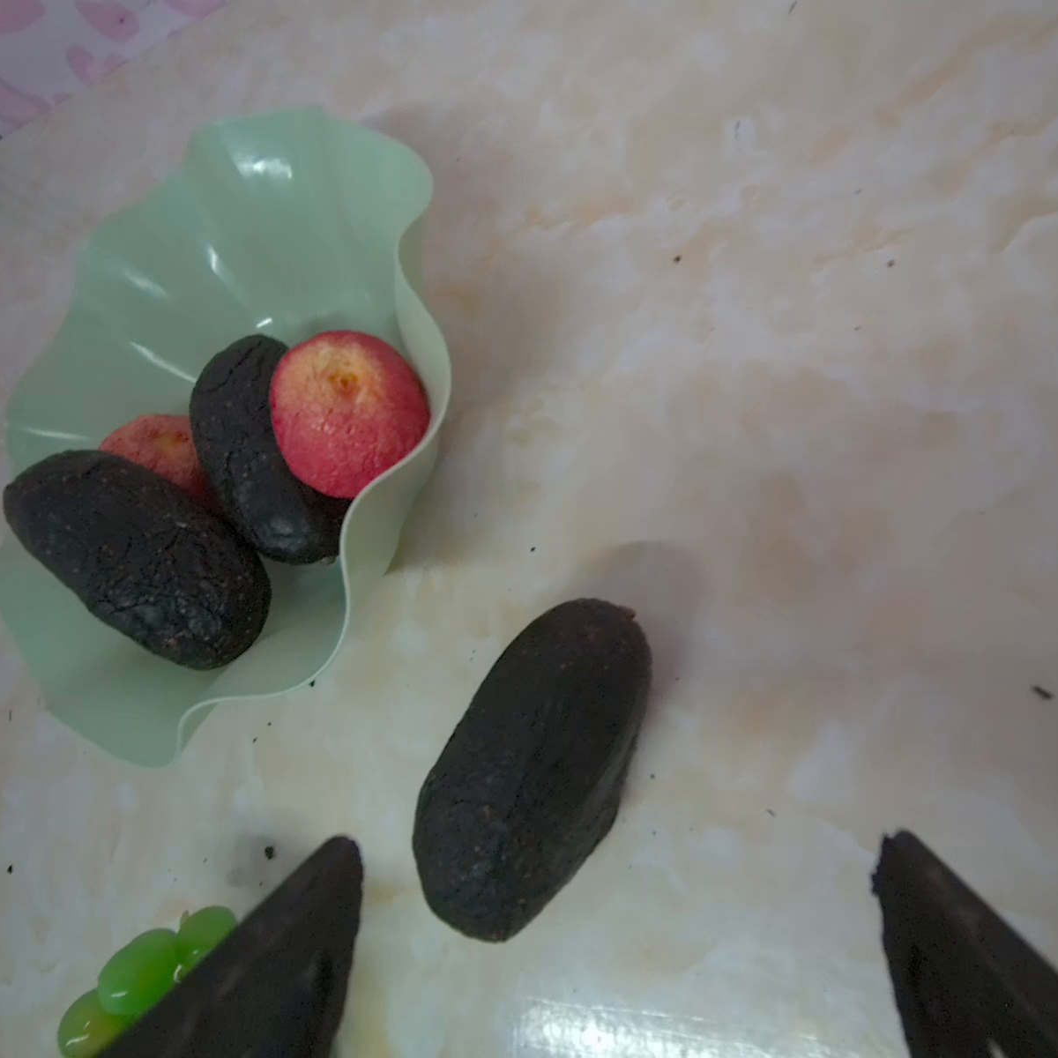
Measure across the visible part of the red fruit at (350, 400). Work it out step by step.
True size: about 4.9 cm
Edge pixels: (283, 455), (402, 359)
Size in pixels = sqrt((402 - 283)^2 + (455 - 359)^2) = 153 px
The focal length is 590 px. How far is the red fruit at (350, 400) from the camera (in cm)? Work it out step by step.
Depth = focal length * true size / size in pixels = 590 * 4.9 / 153 = 18.9 cm
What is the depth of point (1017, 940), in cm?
7.0
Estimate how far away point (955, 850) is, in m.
0.15
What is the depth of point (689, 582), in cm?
19.4
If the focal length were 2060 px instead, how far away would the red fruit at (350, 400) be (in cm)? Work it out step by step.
Depth = focal length * true size / size in pixels = 2060 * 4.9 / 153 = 66.0 cm
